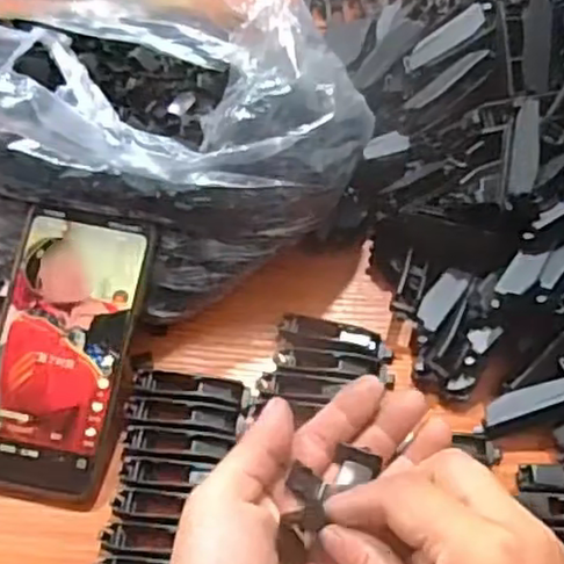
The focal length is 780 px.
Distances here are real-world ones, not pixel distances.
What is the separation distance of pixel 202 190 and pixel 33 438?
0.563 ft

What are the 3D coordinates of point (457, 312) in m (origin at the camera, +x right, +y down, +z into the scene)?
(0.112, 0.019, 0.491)

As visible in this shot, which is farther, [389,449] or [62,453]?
[62,453]

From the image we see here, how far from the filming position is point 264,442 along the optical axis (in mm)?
310

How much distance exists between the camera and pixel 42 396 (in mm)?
457

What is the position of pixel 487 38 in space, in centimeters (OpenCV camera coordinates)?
(14.6, -17.3, 54.8)

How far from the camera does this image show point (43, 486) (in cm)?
44.8

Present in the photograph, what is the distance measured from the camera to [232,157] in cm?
45.0

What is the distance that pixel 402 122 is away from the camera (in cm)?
55.0

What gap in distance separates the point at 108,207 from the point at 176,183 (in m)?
0.048

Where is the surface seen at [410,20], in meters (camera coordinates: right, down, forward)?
(0.095, -0.193, 0.572)

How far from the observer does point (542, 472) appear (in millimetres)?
461

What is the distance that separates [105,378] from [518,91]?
12.88 inches

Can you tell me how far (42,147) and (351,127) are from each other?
7.38 inches

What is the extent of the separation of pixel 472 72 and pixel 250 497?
35.7 cm

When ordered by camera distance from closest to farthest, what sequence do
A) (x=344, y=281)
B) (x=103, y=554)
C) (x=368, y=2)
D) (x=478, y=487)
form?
(x=478, y=487) < (x=103, y=554) < (x=344, y=281) < (x=368, y=2)

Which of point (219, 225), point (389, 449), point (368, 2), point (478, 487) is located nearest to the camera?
point (478, 487)

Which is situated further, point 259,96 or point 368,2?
point 368,2

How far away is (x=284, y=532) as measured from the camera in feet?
0.990

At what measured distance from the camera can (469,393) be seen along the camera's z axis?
1.624 ft

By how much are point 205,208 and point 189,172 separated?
27 millimetres

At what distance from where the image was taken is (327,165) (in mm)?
482
